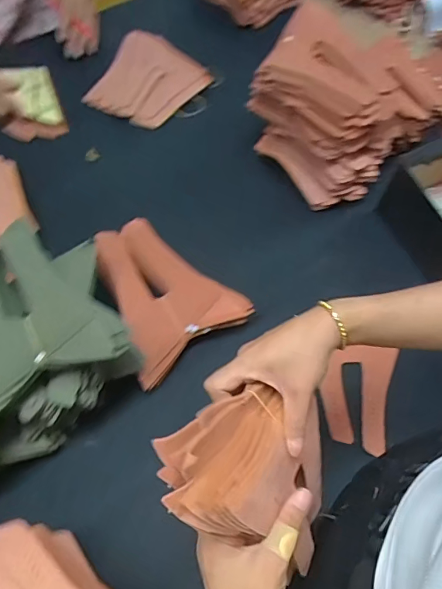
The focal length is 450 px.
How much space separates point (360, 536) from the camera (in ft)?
1.33

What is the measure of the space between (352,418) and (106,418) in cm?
32.6

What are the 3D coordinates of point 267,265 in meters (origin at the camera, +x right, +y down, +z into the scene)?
(0.073, -0.045, 0.711)

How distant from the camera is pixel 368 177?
70.2cm

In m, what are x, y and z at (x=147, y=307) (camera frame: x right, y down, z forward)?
(-0.099, 0.018, 0.608)

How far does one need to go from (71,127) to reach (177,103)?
0.19m

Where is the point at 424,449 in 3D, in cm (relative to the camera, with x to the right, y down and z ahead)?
(19.2, 14.7, 41.9)

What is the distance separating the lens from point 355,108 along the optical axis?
600 mm

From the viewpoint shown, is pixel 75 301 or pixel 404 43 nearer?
pixel 75 301

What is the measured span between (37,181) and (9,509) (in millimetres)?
499

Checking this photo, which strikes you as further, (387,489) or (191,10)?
(191,10)

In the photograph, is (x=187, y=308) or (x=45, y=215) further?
(x=45, y=215)

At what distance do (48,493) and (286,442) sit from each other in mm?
347

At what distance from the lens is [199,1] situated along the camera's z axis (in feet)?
2.98

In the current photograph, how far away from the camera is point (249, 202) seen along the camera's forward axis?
0.72 metres

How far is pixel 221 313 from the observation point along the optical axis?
0.61m

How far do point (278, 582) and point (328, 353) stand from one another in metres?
0.18

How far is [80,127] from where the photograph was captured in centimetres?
77.3

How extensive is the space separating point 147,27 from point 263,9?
0.22 metres

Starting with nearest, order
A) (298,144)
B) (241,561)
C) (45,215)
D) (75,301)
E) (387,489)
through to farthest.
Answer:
(241,561) < (387,489) < (75,301) < (298,144) < (45,215)

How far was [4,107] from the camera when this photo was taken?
2.458ft

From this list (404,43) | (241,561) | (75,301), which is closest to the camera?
(241,561)

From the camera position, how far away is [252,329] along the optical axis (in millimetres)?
633
